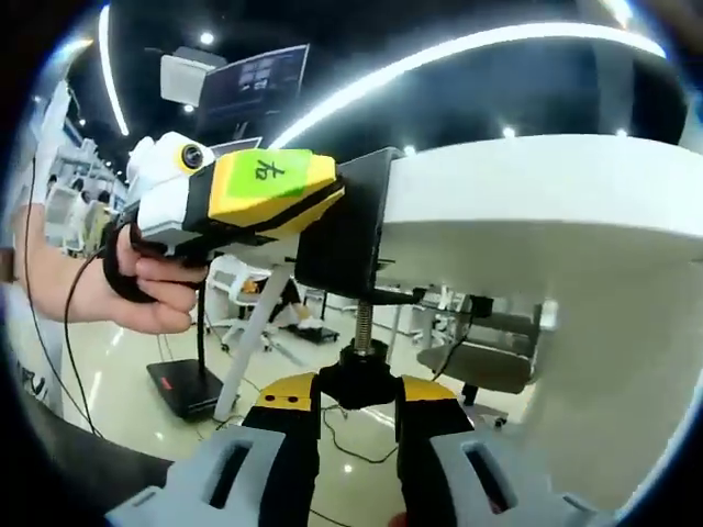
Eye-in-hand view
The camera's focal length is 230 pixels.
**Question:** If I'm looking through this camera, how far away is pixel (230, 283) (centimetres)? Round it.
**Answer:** Looks like 143 centimetres.

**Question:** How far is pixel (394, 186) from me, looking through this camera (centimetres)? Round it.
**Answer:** Roughly 7 centimetres.

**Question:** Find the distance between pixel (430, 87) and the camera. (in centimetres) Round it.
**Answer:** About 207 centimetres.

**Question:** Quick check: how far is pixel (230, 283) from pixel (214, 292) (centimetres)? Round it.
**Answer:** 27 centimetres

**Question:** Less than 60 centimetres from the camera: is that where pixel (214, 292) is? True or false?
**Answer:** False.

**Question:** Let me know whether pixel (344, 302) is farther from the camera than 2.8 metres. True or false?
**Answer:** True.

